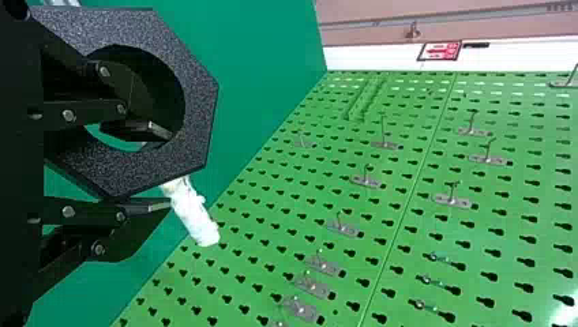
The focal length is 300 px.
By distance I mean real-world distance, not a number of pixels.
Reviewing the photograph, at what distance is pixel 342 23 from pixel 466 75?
3.953ft

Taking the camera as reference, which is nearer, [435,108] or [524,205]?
[524,205]

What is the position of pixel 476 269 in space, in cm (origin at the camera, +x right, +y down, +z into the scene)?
(34.3, 19.0, 53.7)

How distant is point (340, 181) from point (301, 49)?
0.569 m

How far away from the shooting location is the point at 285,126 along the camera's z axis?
3.437 ft

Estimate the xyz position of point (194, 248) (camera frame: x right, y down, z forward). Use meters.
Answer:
(-0.247, 0.212, 0.755)

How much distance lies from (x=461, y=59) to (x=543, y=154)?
74.3cm

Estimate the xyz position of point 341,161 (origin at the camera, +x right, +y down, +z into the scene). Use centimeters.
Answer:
(14.5, -1.3, 84.1)

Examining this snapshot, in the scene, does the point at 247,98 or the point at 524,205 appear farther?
the point at 247,98

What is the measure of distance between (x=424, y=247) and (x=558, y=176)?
337 millimetres

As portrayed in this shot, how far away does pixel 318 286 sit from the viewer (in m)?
0.595

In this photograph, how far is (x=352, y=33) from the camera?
1.901 metres

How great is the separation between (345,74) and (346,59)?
1.299 feet

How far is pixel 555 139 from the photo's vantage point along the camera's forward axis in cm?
69.3

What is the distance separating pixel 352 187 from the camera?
75.9 centimetres

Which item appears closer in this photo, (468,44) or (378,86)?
(378,86)

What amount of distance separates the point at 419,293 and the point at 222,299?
40.1cm

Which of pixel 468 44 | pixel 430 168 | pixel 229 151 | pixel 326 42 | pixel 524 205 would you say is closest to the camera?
pixel 524 205

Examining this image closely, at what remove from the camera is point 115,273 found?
65.2 cm

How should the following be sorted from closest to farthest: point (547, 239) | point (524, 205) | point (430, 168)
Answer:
point (547, 239)
point (524, 205)
point (430, 168)

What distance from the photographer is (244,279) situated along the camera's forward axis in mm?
651

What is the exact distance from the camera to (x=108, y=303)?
2.134 feet

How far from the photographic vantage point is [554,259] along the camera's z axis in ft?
1.686
